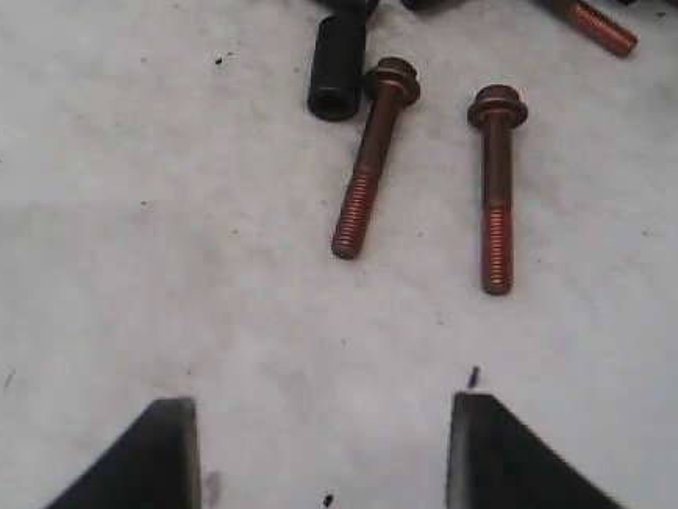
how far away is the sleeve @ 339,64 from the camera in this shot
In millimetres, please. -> 255mm
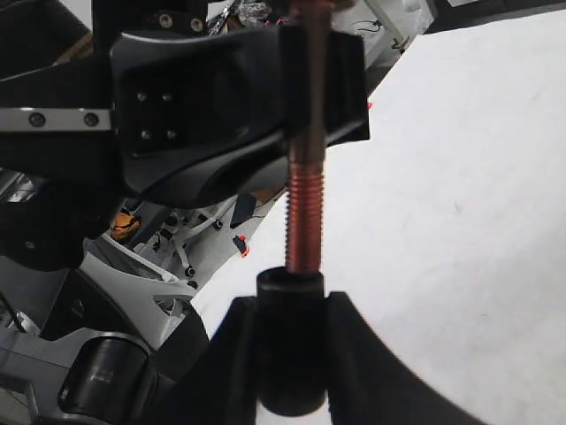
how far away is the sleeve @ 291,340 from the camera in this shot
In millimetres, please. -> 105mm
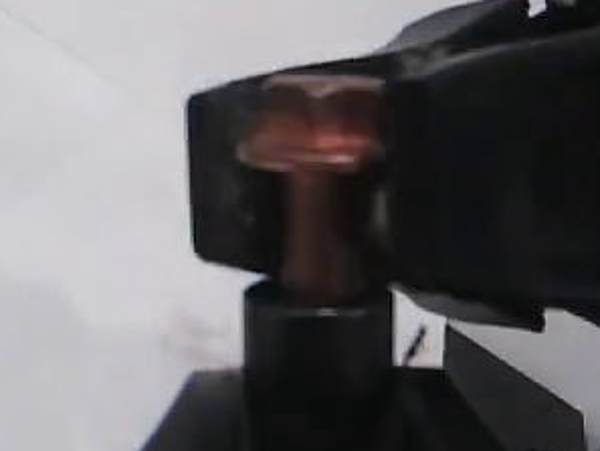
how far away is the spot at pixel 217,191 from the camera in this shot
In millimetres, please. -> 126mm
